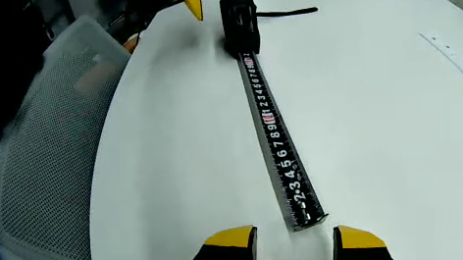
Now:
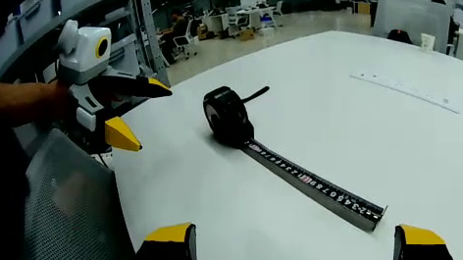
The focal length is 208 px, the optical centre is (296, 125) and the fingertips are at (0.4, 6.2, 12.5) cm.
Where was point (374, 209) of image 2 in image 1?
[314, 206]
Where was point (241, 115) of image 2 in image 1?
[244, 22]
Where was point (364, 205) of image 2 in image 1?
[306, 191]
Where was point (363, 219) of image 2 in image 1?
[288, 210]
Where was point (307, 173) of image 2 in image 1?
[276, 112]
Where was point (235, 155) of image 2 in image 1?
[229, 64]
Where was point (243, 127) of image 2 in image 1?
[247, 35]
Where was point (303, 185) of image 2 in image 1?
[260, 126]
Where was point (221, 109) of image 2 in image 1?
[226, 10]
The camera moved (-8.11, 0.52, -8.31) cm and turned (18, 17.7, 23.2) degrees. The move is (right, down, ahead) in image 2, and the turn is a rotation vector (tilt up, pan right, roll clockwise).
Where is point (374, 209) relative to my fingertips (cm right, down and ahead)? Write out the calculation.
Same point in image 1: (314, 206)
Lens distortion: too large to triangulate
Depth by eye ~ 19.9 cm
Right of the camera ~ 8.4 cm
Down from the camera ~ 9.0 cm
From the fingertips = (right, down, depth) - fingertips = (8.4, 9.0, 19.9) - (0.4, 6.2, 12.5) = (8.0, 2.8, 7.4) cm
Is that point where the fingertips would close? no
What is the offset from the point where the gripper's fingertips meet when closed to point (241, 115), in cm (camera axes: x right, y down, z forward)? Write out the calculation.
Same point in image 1: (244, 22)
Lens distortion: too large to triangulate
Depth by eye ~ 30.5 cm
Right of the camera = (x - centre x) * depth / focal length = (241 - 296) * 30.5 / 208 = -8.1 cm
Down from the camera = (y - centre y) * depth / focal length = (115 - 125) * 30.5 / 208 = -1.5 cm
From the fingertips = (right, down, depth) - fingertips = (-8.1, -1.5, 30.5) - (0.4, 6.2, 12.5) = (-8.5, -7.7, 18.0) cm
Is that point where the fingertips would close? no
